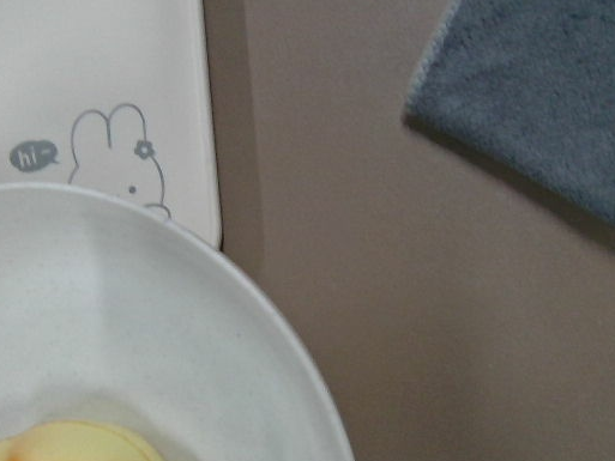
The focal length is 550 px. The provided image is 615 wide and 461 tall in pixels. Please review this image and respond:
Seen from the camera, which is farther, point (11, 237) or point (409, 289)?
point (409, 289)

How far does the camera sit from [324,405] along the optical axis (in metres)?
0.159

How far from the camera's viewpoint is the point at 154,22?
0.916 ft

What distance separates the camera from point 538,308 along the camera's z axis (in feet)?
0.787

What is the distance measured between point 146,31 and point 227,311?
0.568 feet

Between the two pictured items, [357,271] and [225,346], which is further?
[357,271]

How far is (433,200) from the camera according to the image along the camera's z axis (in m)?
0.251

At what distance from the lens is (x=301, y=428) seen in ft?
0.547

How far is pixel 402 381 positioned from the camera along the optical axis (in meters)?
0.252

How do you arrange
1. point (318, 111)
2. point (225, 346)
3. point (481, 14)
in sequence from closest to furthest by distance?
point (225, 346) → point (481, 14) → point (318, 111)

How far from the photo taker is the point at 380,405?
0.254 meters

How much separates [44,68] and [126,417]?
192 millimetres

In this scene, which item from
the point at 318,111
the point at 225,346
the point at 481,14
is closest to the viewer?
the point at 225,346

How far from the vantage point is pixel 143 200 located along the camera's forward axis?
0.896ft

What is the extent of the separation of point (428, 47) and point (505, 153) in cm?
6.2

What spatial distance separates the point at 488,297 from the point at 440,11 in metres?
0.131

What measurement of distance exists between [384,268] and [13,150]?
0.199 m

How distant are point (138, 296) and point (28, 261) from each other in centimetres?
3.9

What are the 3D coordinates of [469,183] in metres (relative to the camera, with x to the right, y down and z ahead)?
(0.073, -0.021, 0.248)

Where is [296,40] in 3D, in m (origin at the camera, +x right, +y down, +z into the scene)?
(-0.005, -0.091, 0.267)

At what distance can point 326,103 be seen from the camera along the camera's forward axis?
10.36 inches

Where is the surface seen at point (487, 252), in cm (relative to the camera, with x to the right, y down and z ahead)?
(8.0, 1.0, 24.5)

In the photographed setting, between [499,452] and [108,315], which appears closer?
[108,315]
